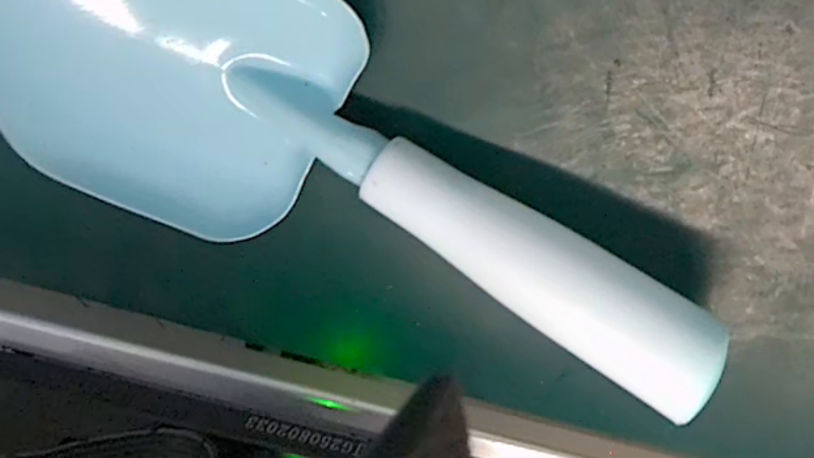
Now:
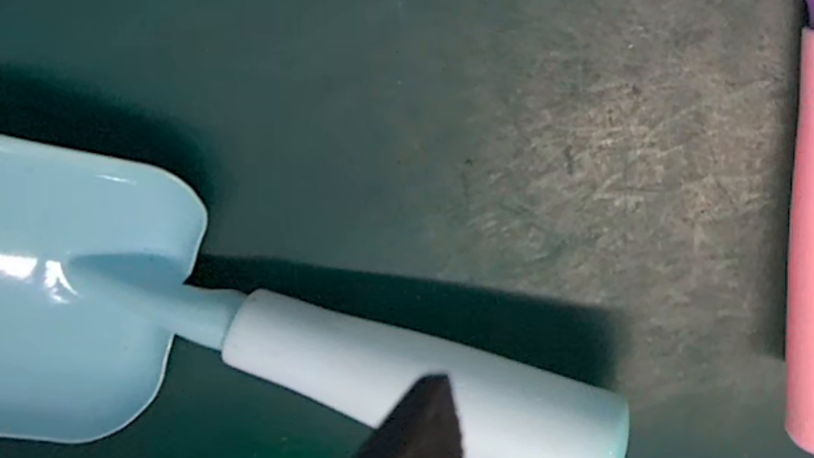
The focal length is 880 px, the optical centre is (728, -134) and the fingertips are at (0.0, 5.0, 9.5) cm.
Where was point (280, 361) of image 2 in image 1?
[412, 209]
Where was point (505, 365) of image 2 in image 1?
[618, 265]
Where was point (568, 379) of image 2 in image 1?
[674, 292]
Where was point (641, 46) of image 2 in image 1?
out of view
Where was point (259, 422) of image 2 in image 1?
[371, 264]
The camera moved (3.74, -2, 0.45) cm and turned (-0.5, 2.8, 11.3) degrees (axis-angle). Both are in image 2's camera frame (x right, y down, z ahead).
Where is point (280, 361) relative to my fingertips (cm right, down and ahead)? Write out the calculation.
Same point in image 1: (412, 209)
Lens distortion: small
Without the rotation = (412, 209) rotated by (0.5, -2.8, -11.3) degrees = (438, 266)
Parallax in x = 438 − 280 = 158 px
Pixels from centre = 438 − 728 = -290 px
Depth = (focal length × move right − pixels from centre × move ahead) ÷ parallax = (880 × 3.74 − (-290) × 0.45) ÷ 158 = (3291.2 − (-130.5)) ÷ 158 = 3421.7 ÷ 158 = 21.7 cm
Right of the camera ≈ -11.1 cm
Down from the camera ≈ 11.5 cm
From the fingertips = (right, down, depth) − fingertips = (-11.1, 11.5, 21.7) − (0.0, 5.0, 9.5) = (-11.1, 6.5, 12.2) cm
Would the fingertips close on that exact spot? no
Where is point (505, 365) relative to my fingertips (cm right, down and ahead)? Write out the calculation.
Same point in image 1: (618, 265)
Lens distortion: small
Without the rotation = (618, 265) rotated by (0.5, -2.8, -11.3) degrees = (655, 276)
Parallax in x = 655 − 505 = 150 px
Pixels from centre = 655 − 728 = -73 px
Depth = (focal length × move right − pixels from centre × move ahead) ÷ parallax = (880 × 3.74 − (-73) × 0.45) ÷ 150 = (3291.2 − (-32.85)) ÷ 150 = 3324.05 ÷ 150 = 22.2 cm
Right of the camera ≈ -5.6 cm
Down from the camera ≈ 11.8 cm
From the fingertips = (right, down, depth) − fingertips = (-5.6, 11.8, 22.2) − (0.0, 5.0, 9.5) = (-5.6, 6.8, 12.7) cm
Would the fingertips close on that exact spot? no
